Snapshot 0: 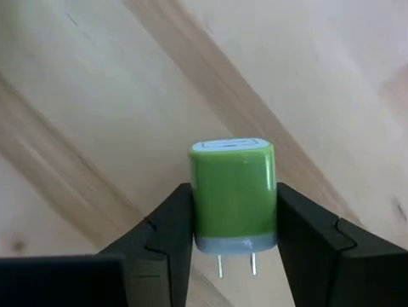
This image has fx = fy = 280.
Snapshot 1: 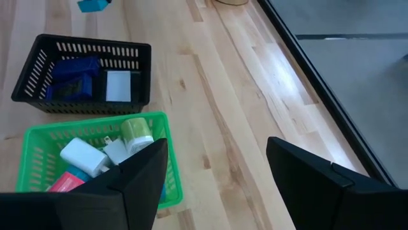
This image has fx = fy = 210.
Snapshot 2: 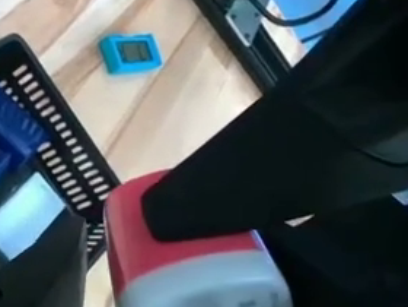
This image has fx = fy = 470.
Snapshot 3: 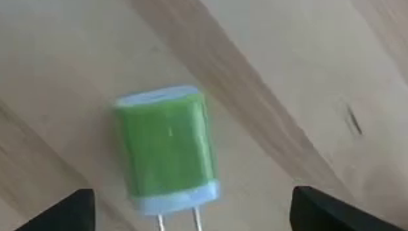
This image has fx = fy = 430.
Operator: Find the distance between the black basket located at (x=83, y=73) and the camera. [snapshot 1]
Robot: 29.9 centimetres
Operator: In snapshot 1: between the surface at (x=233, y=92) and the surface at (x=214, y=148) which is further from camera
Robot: the surface at (x=233, y=92)
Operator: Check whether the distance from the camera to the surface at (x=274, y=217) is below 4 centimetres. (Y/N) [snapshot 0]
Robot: N
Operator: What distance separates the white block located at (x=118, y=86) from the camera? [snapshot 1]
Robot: 31.7 centimetres
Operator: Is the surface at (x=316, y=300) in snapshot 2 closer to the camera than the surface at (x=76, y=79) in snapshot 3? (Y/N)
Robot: Y
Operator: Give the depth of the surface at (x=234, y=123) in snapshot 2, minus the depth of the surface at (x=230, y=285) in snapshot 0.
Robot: -3.8 centimetres
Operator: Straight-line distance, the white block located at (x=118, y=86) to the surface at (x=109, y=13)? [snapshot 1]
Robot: 19.8 centimetres
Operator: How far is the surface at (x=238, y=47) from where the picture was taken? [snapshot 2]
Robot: 61.6 centimetres
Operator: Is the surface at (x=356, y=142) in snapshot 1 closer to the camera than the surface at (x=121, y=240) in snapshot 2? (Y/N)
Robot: N
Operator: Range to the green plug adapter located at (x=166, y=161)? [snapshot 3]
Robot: 12.9 centimetres
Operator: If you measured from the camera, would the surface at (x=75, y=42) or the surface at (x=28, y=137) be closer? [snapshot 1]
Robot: the surface at (x=28, y=137)
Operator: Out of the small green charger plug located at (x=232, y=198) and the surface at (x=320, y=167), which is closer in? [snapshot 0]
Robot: the small green charger plug located at (x=232, y=198)
